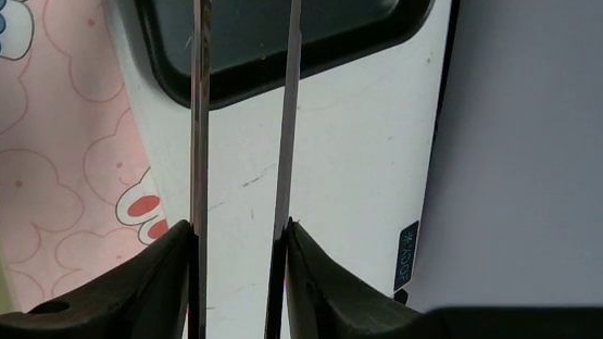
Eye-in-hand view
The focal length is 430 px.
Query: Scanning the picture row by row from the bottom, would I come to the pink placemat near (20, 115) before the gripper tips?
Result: no
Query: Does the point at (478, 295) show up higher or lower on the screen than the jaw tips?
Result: lower
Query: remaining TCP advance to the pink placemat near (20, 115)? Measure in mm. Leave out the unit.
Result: 90
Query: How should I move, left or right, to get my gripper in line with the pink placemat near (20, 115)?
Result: left
